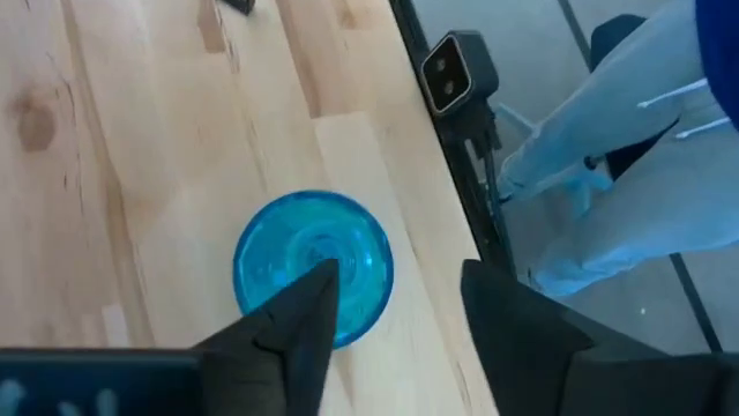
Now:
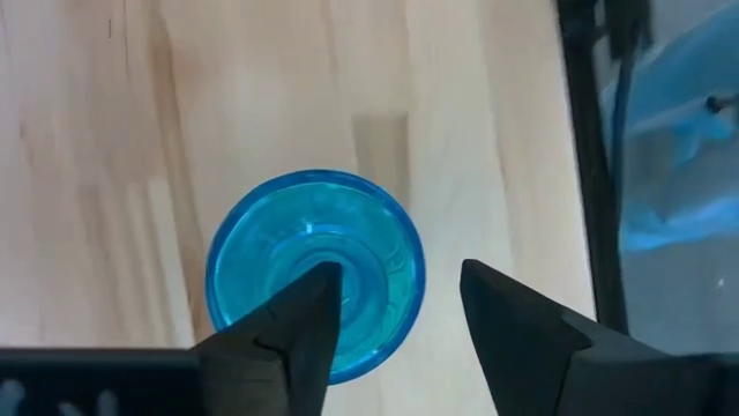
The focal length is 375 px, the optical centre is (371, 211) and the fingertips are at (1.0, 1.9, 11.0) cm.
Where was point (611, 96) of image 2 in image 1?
[484, 181]
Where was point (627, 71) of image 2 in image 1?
[490, 163]
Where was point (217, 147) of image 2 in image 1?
[167, 268]
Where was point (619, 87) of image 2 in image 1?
[487, 174]
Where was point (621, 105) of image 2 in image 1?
[493, 187]
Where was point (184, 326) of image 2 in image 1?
out of view
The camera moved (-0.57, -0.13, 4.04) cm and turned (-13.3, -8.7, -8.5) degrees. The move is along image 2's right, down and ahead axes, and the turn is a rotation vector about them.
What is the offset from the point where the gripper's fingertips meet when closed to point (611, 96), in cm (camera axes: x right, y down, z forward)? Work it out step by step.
In image 1: (484, 181)
Lens distortion: too large to triangulate
Depth ~ 21.6 cm
Right of the camera ~ 14.0 cm
Down from the camera ~ -6.7 cm
Offset = (right, down, depth) - fingertips = (14.0, -6.7, 21.6) - (1.0, 1.9, 11.0) = (13.0, -8.6, 10.6) cm
If I closed now, would that point be between the fingertips? no
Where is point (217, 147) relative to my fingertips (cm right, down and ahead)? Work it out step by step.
In image 1: (167, 268)
Lens distortion: small, but there's too little parallax to triangulate reliably
Depth ~ 18.0 cm
Right of the camera = (x - centre x) * depth / focal length = (217 - 371) * 18.0 / 375 = -7.4 cm
Down from the camera = (y - centre y) * depth / focal length = (147 - 211) * 18.0 / 375 = -3.1 cm
Offset = (right, down, depth) - fingertips = (-7.4, -3.1, 18.0) - (1.0, 1.9, 11.0) = (-8.4, -5.0, 7.0) cm
If I closed now, would that point be between the fingertips? no
